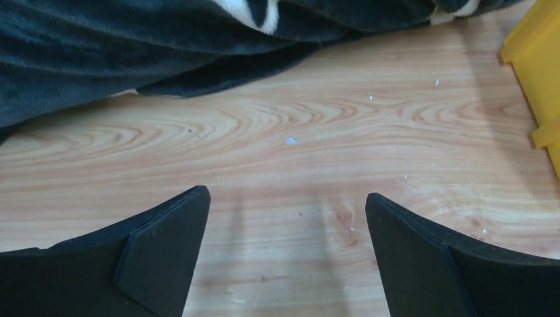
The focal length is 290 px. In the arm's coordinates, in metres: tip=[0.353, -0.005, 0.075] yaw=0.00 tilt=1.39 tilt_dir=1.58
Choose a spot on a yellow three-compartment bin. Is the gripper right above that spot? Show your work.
Yellow three-compartment bin: pixel (529, 52)
Where the gripper would land: (288, 230)
Gap right in the image ≈ 0.201 m
Gap up in the image ≈ 0.142 m
Image right, in the arm's axes = (cos(yaw), sin(yaw)) = (cos(0.00), sin(0.00)) = (1.000, 0.000)
Image up, in the arm's axes = (-sin(yaw), cos(yaw)) = (0.000, 1.000)
Move = gap right * image right + gap up * image up = 0.201 * (1.000, 0.000) + 0.142 * (0.000, 1.000) = (0.201, 0.142) m
Goal = tip + move = (0.353, -0.005) + (0.201, 0.142) = (0.554, 0.137) m
Length of the move = sqrt(0.201^2 + 0.142^2) = 0.246 m
Lined up (within 0.02 m)? 0.246 >= 0.02, so no
